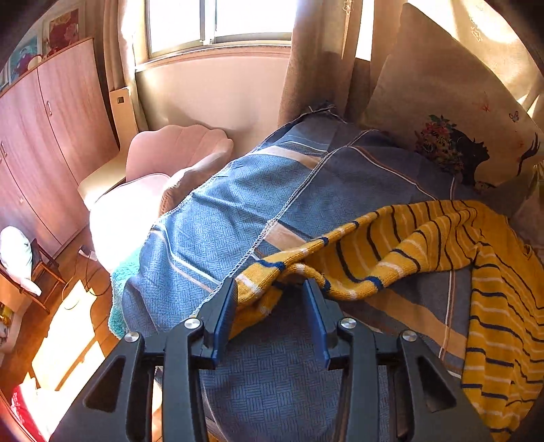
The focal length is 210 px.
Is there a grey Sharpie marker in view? no
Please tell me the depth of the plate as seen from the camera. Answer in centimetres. No plate in view, so I can't say.
For this image, determine the depth of the pink chair. Answer in centimetres. 76.1 cm
